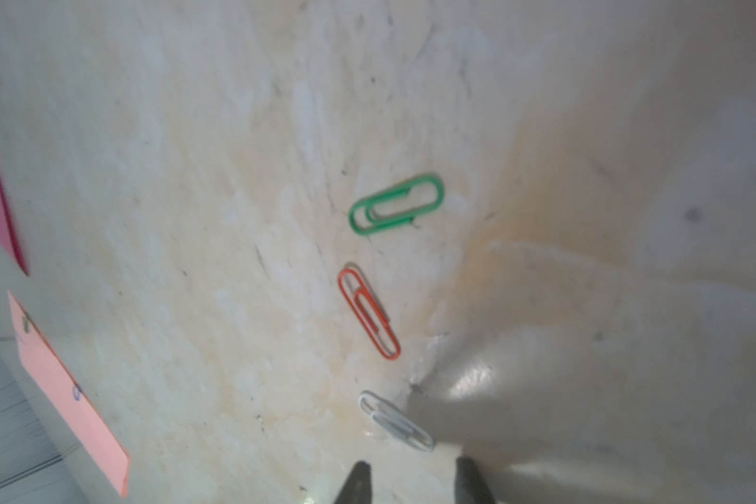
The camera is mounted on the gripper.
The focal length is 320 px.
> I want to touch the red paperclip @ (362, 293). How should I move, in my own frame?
2 centimeters left, then 5 centimeters up, then 2 centimeters forward
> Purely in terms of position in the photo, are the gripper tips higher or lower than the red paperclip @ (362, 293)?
lower
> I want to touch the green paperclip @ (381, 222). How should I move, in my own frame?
1 centimeter left, then 7 centimeters up, then 1 centimeter forward
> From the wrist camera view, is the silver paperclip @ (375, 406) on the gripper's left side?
yes
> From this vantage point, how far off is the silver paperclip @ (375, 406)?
approximately 10 centimeters
